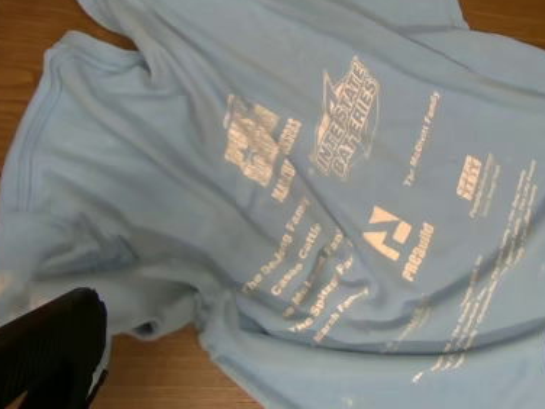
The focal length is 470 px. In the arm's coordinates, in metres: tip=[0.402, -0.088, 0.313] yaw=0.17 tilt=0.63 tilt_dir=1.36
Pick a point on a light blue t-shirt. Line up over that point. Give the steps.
Light blue t-shirt: pixel (337, 182)
Going straight down, the gripper lands at: (230, 232)
Offset right in the picture ≈ 0.092 m
Offset up in the picture ≈ 0.046 m
Picture right, in the arm's axes = (cos(yaw), sin(yaw)) = (cos(0.17), sin(0.17)) = (0.986, 0.169)
Picture up, in the arm's axes = (-sin(yaw), cos(yaw)) = (-0.169, 0.986)
Move = offset right × picture right + offset up × picture up = 0.092 × (0.986, 0.169) + 0.046 × (-0.169, 0.986) = (0.083, 0.061) m
New position = tip + move = (0.402, -0.088) + (0.083, 0.061) = (0.485, -0.027) m
Distance to move = √(0.083² + 0.061²) = 0.103 m
Lined up to begin with (within 0.02 m)? 0.103 ≥ 0.02, so no
